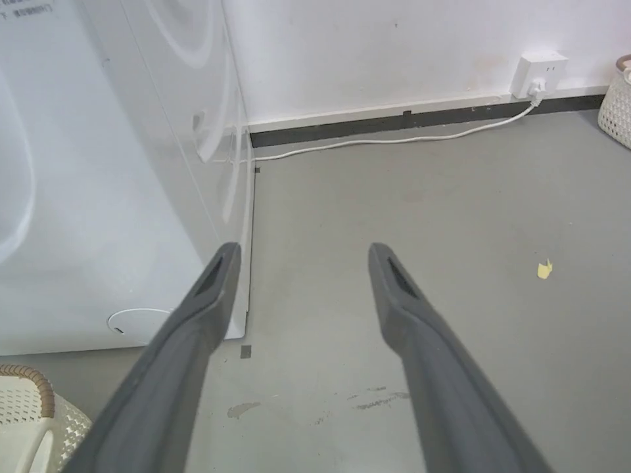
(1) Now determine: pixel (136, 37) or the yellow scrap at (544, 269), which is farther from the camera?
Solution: It's the yellow scrap at (544, 269).
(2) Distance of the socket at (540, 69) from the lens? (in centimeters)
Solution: It's 73.9cm away.
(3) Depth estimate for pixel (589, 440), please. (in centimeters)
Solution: Maybe 39.7cm.
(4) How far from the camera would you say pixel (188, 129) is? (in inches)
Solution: I'd say 12.1in.
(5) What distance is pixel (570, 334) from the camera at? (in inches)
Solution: I'd say 19.1in.
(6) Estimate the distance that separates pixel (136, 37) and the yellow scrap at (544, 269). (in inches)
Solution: Around 25.5in, point to point.
